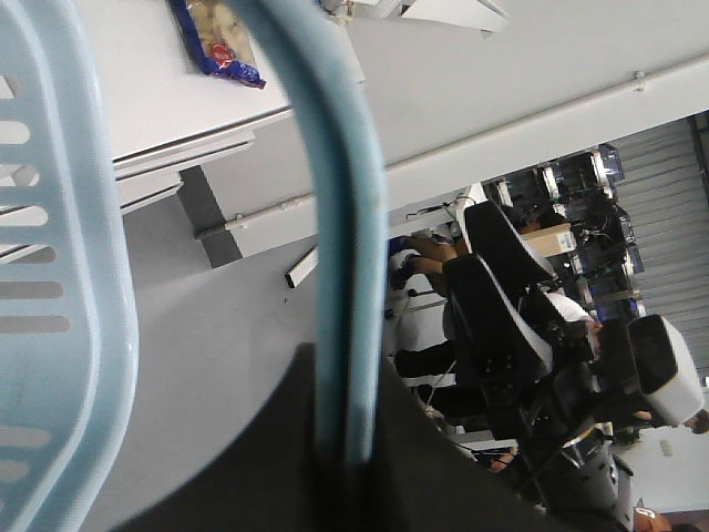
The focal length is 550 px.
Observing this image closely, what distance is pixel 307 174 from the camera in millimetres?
1416

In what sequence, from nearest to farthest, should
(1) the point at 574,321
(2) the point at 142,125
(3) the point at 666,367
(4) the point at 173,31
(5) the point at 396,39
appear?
(3) the point at 666,367 < (1) the point at 574,321 < (2) the point at 142,125 < (4) the point at 173,31 < (5) the point at 396,39

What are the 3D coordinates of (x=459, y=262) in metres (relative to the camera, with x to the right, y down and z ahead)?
(0.068, 0.012, 0.315)

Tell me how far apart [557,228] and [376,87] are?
1.03 meters

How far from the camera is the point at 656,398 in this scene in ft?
1.02

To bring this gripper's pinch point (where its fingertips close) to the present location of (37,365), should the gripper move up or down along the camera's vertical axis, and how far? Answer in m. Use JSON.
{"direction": "down", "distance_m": 0.026}

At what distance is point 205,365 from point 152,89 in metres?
1.04

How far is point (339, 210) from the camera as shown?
3.13 inches

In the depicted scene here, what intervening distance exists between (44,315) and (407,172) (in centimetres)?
112.7

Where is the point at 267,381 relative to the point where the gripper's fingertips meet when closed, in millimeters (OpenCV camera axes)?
(-229, 406, 1571)

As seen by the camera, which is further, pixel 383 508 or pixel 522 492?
pixel 522 492

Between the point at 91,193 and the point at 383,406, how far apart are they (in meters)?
0.19

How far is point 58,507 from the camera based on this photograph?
211 mm

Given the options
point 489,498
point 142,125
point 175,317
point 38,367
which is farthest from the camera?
point 175,317

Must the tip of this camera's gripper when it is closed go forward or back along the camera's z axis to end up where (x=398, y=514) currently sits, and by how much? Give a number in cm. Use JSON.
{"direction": "back", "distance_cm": 4.5}

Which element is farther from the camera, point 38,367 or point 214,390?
point 214,390

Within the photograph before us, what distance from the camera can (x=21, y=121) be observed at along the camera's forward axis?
220 mm

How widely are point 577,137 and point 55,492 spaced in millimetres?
1216

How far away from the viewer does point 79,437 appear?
0.23 m

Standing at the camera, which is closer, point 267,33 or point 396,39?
point 267,33

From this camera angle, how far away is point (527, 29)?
1140 millimetres

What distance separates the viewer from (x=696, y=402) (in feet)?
0.95

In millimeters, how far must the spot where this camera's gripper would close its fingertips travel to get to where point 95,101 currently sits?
171

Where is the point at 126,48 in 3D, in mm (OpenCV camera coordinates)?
(-210, -189, 540)

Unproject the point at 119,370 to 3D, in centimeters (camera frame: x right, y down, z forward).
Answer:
(-10.1, 5.9, 25.0)

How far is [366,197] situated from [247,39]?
0.69 metres

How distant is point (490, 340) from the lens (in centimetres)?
31.4
